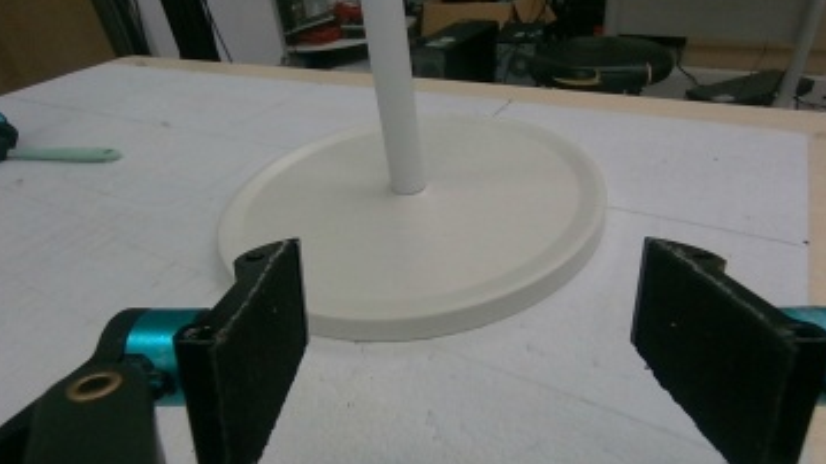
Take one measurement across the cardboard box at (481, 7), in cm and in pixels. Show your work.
True size ≈ 62.4 cm
Opposite edges: (424, 14), (545, 1)
Size in the image = √((545 − 424)² + (14 − 1)²) = 122 px
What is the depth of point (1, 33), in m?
1.439
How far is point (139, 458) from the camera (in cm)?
5.0
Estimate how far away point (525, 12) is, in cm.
240.8
